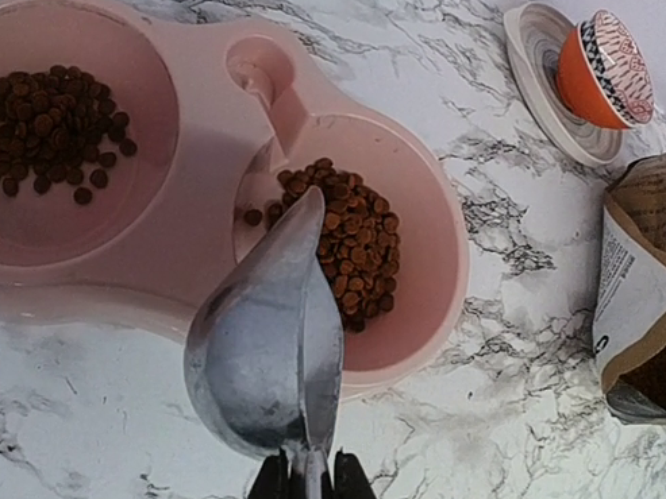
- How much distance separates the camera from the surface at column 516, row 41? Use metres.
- Depth: 0.356 m.
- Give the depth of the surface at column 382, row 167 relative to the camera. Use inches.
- Around 9.8 in.
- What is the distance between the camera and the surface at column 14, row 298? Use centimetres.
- Roughly 14.7 cm.
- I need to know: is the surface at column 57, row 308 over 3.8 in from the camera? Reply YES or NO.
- YES
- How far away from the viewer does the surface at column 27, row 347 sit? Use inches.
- Around 6.9 in.
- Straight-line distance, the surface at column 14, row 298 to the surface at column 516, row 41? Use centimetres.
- I'd say 41.2 cm.
